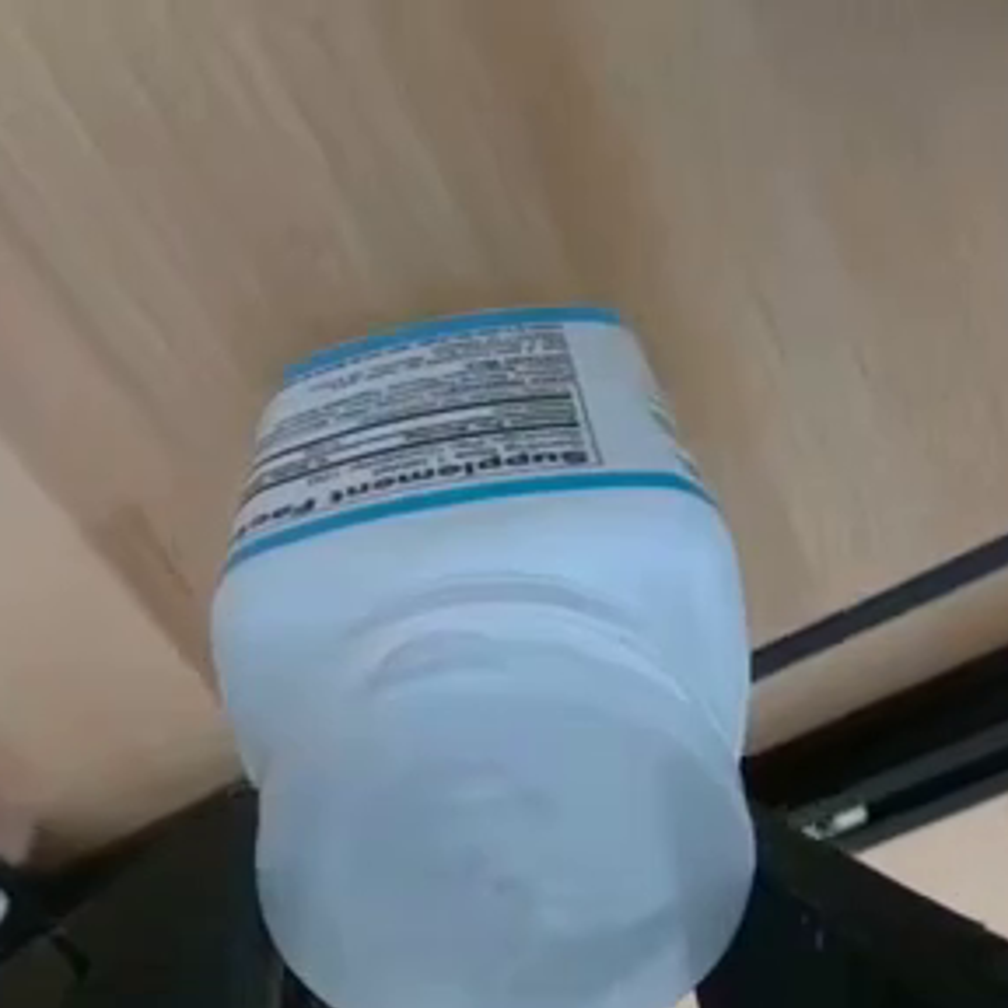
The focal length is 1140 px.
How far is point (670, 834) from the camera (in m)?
0.09
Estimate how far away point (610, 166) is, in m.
0.15
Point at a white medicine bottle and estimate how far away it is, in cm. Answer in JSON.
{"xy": [484, 666], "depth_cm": 8.2}
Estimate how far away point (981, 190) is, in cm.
15.1
